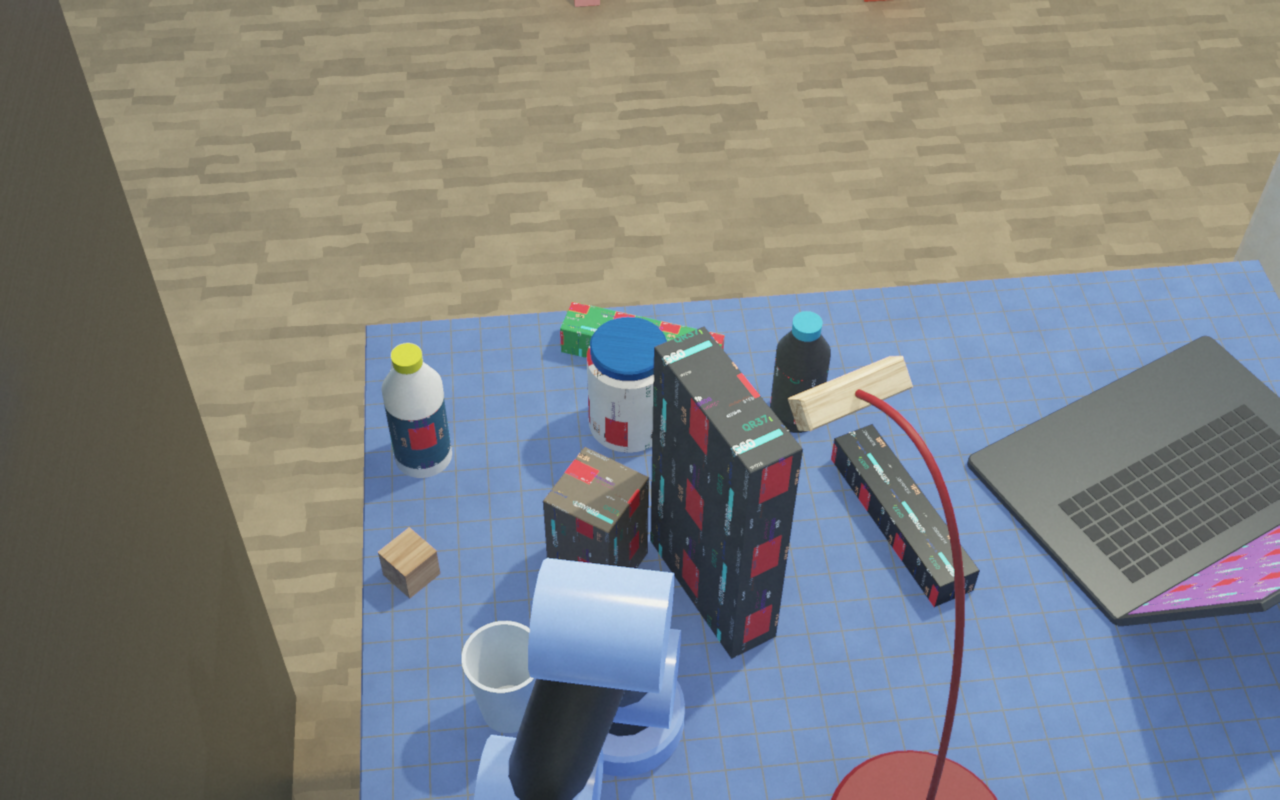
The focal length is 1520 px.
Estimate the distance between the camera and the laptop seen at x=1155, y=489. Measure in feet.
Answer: ~5.2 ft
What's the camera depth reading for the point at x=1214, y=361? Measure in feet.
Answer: ~5.5 ft
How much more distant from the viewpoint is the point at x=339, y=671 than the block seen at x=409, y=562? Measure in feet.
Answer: ~3.0 ft
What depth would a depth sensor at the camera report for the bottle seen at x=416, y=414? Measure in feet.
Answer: ~5.0 ft
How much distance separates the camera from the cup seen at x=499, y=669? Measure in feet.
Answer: ~4.6 ft
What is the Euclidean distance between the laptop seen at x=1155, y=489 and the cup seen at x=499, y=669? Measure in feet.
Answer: ~2.3 ft
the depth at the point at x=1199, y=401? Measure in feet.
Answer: ~5.4 ft
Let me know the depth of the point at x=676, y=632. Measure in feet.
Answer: ~4.4 ft
